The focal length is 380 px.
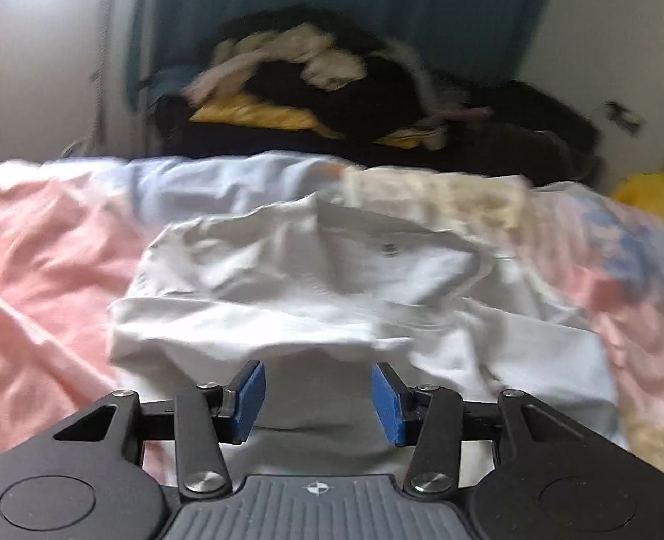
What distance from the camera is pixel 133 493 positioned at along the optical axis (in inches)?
2.05

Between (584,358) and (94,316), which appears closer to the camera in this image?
(94,316)

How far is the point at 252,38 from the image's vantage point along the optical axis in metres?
1.067

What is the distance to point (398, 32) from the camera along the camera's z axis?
1317 millimetres

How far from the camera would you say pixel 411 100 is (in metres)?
1.100

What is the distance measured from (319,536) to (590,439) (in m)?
0.060

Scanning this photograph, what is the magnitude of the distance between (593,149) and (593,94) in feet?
0.985

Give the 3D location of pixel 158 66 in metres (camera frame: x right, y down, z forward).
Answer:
(-0.568, -0.681, 1.056)

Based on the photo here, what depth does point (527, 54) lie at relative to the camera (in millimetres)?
1529

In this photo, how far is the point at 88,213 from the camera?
27.4 cm

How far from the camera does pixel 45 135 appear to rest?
42.60 inches

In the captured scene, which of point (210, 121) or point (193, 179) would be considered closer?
point (193, 179)

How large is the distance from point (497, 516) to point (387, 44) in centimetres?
135.2

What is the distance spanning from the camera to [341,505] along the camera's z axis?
0.055 m

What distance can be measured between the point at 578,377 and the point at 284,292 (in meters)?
0.249

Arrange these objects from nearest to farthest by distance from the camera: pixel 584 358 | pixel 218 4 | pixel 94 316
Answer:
1. pixel 94 316
2. pixel 584 358
3. pixel 218 4

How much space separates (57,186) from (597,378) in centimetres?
49.8

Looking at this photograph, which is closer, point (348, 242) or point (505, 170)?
point (348, 242)

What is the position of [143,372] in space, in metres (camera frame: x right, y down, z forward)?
(-0.099, 0.054, 0.181)

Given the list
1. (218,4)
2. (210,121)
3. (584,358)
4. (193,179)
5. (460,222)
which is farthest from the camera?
(218,4)

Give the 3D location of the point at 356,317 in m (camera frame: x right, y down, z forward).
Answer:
(0.018, 0.034, 0.273)

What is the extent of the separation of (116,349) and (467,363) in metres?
0.234

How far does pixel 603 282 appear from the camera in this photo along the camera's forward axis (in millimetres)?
438
